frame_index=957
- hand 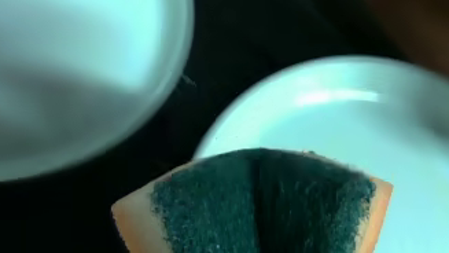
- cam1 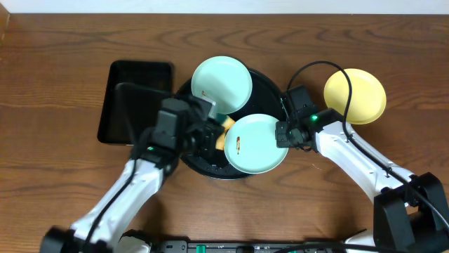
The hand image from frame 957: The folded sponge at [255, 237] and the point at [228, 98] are 17.0 centimetres apart.
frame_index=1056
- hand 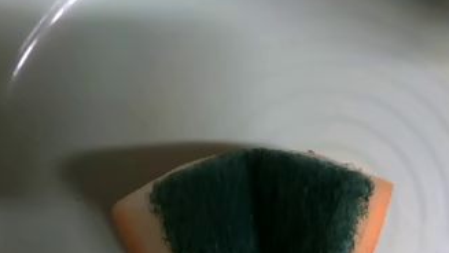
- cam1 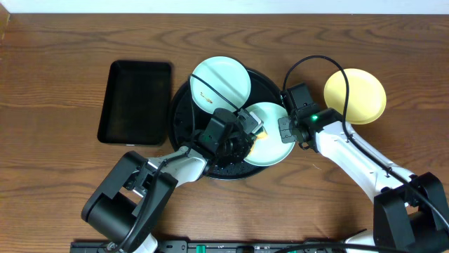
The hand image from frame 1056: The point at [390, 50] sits 12.4 centimetres from the camera.
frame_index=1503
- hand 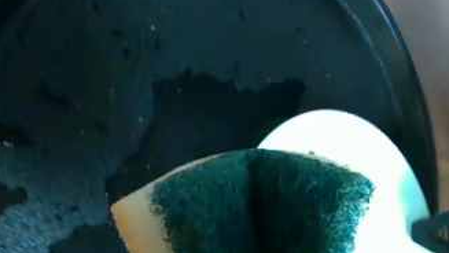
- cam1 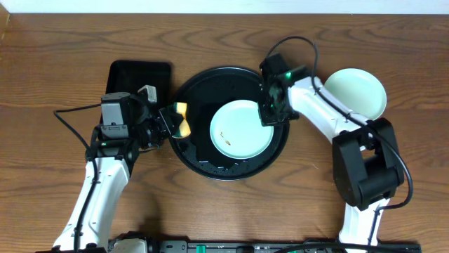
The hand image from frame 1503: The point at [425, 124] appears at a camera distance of 36.1 centimetres.
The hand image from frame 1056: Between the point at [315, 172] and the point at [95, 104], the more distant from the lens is the point at [95, 104].
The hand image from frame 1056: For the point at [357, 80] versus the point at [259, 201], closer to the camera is the point at [259, 201].
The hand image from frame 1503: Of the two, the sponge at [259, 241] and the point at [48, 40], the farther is the point at [48, 40].
